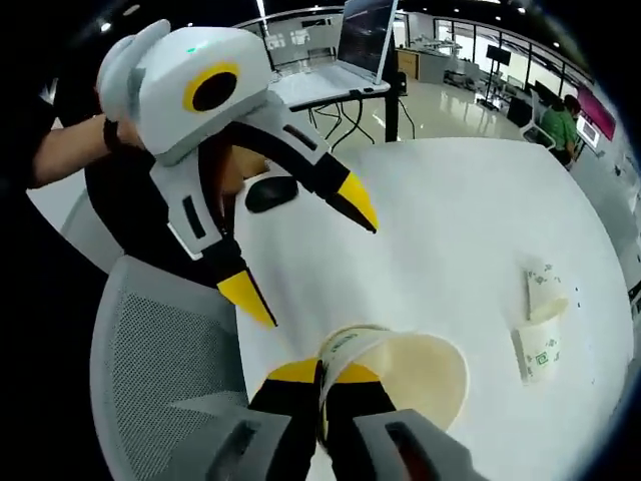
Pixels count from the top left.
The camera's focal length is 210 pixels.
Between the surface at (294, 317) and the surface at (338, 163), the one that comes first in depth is the surface at (338, 163).
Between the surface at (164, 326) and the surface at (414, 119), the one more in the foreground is the surface at (164, 326).
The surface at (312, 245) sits 31.1 cm from the camera.
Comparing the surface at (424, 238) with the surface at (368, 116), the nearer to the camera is the surface at (424, 238).
